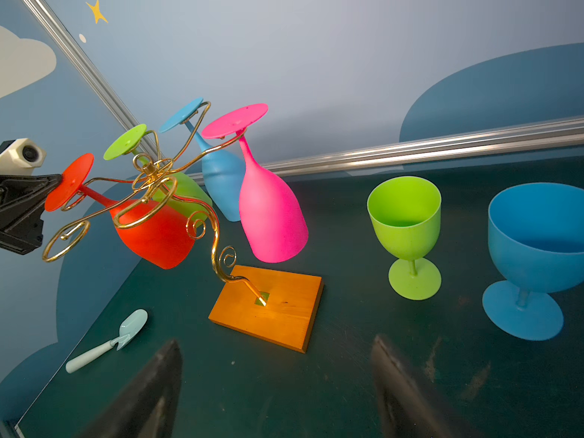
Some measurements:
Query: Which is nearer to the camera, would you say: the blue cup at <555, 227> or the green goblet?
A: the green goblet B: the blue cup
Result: B
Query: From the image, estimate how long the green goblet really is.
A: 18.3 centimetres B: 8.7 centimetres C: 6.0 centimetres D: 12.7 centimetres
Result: A
